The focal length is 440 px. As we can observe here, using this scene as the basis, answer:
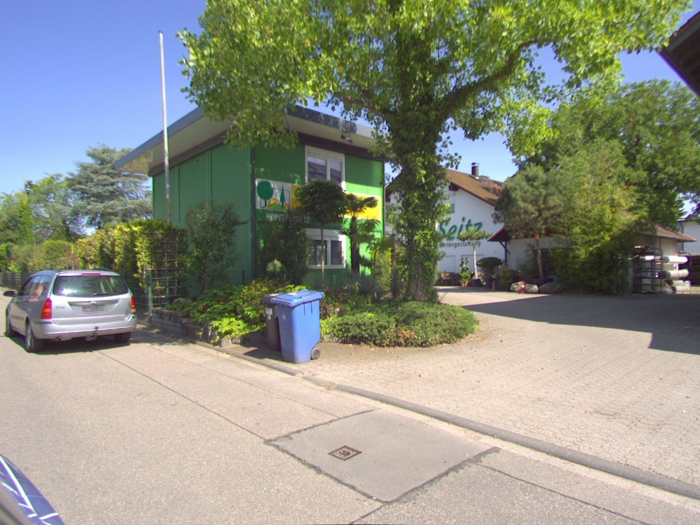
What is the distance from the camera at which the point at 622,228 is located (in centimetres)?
1773

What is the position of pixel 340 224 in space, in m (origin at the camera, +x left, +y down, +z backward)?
(0.32, -1.18, -13.82)

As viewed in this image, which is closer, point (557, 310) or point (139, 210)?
point (557, 310)

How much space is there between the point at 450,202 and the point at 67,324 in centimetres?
748

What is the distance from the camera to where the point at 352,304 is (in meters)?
10.7

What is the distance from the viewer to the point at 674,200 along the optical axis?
3159cm

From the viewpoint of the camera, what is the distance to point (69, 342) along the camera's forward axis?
7000mm

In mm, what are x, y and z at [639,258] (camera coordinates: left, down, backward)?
(-14824, -209, -22010)

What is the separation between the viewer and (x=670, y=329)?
10.2 metres

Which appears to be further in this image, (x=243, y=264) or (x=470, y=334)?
(x=243, y=264)

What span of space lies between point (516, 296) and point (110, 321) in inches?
699

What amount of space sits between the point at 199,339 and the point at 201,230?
12.5 ft

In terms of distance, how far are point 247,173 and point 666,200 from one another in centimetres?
3056

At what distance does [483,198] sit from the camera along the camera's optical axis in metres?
31.1

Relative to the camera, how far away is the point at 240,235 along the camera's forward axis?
553 inches

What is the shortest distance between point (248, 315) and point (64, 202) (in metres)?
62.7

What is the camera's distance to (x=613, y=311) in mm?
14121

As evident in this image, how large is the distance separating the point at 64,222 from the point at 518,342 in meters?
60.2

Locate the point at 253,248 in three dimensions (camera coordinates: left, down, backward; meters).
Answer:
(3.00, -0.43, -13.61)

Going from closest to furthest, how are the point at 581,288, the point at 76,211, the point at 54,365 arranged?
the point at 54,365, the point at 581,288, the point at 76,211

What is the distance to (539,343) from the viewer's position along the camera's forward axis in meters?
8.88

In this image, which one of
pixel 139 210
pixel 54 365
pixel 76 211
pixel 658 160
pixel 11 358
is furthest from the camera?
pixel 139 210

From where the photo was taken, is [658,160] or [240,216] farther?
[658,160]
